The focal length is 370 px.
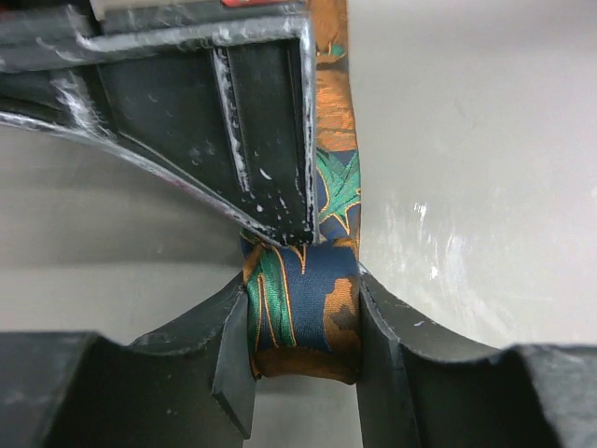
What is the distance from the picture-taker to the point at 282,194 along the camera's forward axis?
108 mm

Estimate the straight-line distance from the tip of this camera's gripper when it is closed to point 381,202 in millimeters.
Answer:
50

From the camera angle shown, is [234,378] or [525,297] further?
[525,297]

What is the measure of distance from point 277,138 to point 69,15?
1.98 inches

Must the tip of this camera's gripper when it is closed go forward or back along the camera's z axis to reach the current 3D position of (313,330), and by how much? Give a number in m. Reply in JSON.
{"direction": "back", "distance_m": 0.041}

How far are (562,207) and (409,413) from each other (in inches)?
6.45

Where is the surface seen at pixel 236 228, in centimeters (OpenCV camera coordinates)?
(-2.9, 0.2, 16.1)

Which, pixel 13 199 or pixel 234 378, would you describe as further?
pixel 13 199

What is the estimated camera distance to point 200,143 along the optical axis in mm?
95

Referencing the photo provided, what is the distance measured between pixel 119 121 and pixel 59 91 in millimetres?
13

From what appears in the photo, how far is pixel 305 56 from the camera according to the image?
85mm

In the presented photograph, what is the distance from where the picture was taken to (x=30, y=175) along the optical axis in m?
0.16

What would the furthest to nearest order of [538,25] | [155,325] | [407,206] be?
[538,25] → [407,206] → [155,325]

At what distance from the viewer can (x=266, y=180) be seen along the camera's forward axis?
0.342 feet

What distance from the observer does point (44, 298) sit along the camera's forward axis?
14.7 cm

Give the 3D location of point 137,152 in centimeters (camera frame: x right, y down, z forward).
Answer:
(-4.3, -1.8, 9.3)

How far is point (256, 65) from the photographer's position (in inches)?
3.35

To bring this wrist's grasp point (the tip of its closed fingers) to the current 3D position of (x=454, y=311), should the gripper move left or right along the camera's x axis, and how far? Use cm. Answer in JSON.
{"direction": "right", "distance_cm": 6.5}

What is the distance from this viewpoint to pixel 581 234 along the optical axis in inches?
6.81

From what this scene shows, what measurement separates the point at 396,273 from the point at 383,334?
0.287 ft

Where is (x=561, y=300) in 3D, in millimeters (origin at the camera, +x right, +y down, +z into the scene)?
(117, 34, 164)

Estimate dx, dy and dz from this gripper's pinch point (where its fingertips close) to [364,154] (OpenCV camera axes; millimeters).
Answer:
(28, -53, 26)

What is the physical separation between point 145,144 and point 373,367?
80 millimetres

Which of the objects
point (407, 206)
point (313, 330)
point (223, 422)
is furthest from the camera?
point (407, 206)

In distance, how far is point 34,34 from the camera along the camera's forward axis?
0.236 feet

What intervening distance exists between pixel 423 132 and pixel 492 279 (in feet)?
0.25

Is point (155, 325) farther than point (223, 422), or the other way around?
point (155, 325)
